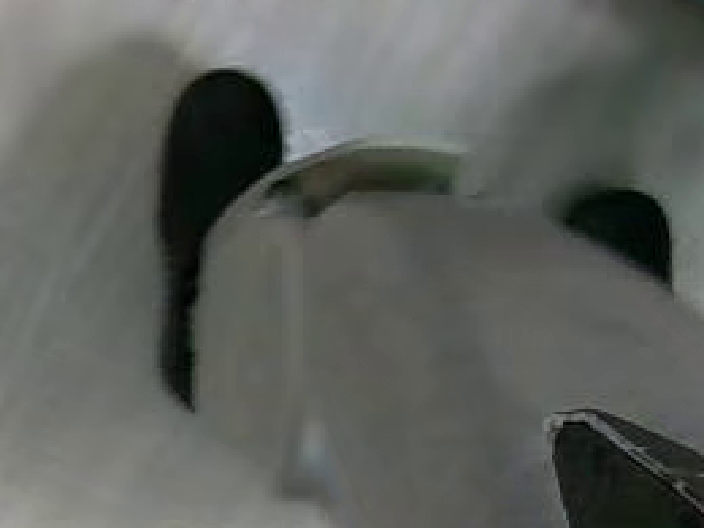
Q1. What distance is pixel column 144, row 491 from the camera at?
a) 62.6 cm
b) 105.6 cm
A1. a

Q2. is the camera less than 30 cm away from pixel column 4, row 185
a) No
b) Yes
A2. a

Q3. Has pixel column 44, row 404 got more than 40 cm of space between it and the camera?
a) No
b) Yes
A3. b

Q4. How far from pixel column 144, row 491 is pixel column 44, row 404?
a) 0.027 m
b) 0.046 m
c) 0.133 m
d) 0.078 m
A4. d

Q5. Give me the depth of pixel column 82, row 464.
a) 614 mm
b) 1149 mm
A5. a

